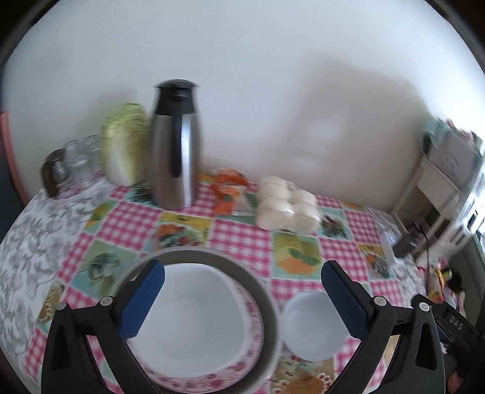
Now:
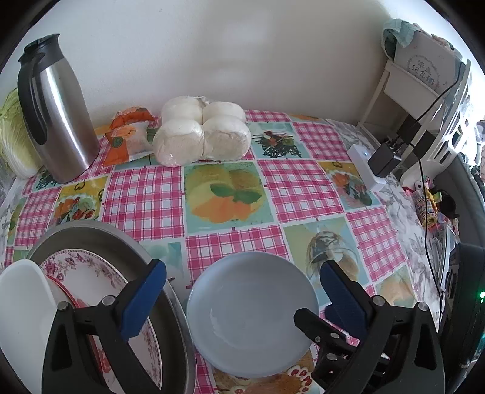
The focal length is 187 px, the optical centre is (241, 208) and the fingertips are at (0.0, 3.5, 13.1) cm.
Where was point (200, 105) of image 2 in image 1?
[288, 188]
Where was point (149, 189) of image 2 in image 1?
[246, 241]
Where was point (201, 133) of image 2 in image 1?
[292, 213]
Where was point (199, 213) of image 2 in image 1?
[281, 265]
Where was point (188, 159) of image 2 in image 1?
[276, 227]
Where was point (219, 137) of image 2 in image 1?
[301, 218]
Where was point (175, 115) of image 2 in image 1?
[274, 194]
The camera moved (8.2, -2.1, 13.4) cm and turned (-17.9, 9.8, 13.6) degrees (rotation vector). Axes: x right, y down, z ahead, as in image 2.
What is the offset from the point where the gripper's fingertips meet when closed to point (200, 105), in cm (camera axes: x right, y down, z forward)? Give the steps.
Match in image 1: (288, 188)
Lens distortion: too large to triangulate
Depth by eye ≈ 27.3 cm
Right of the camera ≈ -7.0 cm
Down from the camera ≈ -17.2 cm
From the fingertips = (right, down, depth) - fingertips = (-7.0, -17.2, 27.3) - (0.0, 3.5, 13.1) = (-7.0, -20.7, 14.2) cm
Between the fingers? no
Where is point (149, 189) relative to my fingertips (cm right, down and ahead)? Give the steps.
Match in image 1: (246, 241)
Lens distortion: too large to triangulate
Depth by eye ≈ 24.2 cm
Right of the camera ≈ -13.2 cm
Down from the camera ≈ -2.6 cm
From the fingertips = (right, down, depth) - fingertips = (-13.2, -2.6, 24.2) - (0.0, 3.5, 13.1) = (-13.2, -6.1, 11.1) cm
Between the fingers? no
